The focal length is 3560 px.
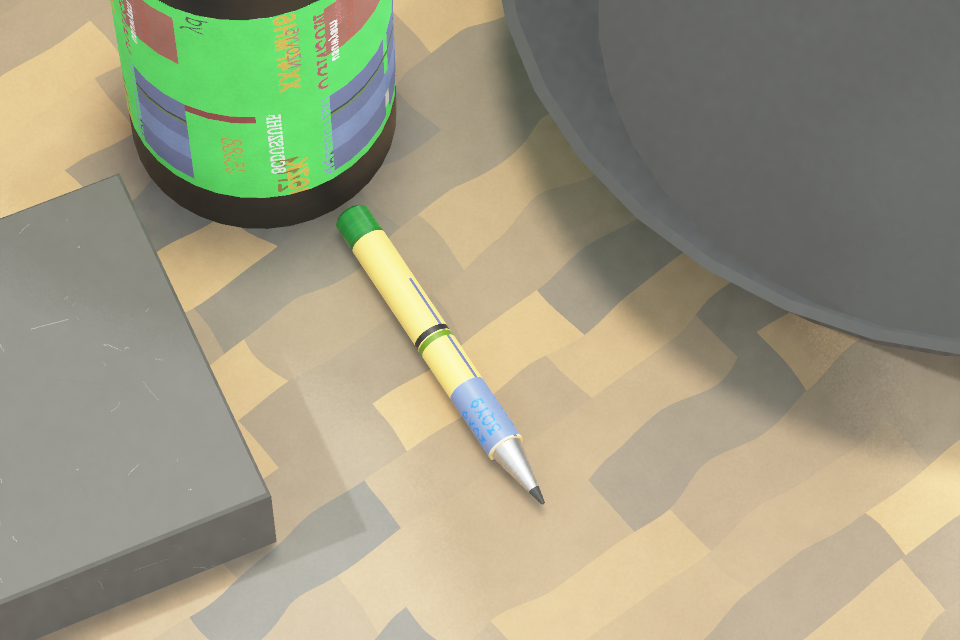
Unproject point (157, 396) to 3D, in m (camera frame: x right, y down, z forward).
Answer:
(-0.075, 0.018, 0.823)

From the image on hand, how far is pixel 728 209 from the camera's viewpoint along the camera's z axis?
0.873 m

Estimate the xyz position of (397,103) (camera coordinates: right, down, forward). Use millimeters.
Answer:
(-21, -54, 893)

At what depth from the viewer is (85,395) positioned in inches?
32.43

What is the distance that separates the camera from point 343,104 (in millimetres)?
840

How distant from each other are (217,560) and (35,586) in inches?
1.89

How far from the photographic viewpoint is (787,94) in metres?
0.889

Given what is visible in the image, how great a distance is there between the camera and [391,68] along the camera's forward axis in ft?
2.827

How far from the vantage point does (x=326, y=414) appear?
2.791 feet

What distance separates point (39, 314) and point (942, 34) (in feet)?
0.786

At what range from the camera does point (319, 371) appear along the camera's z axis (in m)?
0.856

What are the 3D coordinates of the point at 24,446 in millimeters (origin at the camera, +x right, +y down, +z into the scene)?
(-105, 29, 817)

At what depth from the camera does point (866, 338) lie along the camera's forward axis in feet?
2.712

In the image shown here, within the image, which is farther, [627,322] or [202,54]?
[627,322]

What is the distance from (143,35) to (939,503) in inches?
8.51

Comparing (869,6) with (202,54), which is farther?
(869,6)

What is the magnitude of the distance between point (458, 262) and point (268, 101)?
0.073 metres

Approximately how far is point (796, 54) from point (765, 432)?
105mm

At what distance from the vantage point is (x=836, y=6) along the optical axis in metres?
0.902

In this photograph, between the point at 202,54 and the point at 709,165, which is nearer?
the point at 202,54

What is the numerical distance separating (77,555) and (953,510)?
8.09 inches
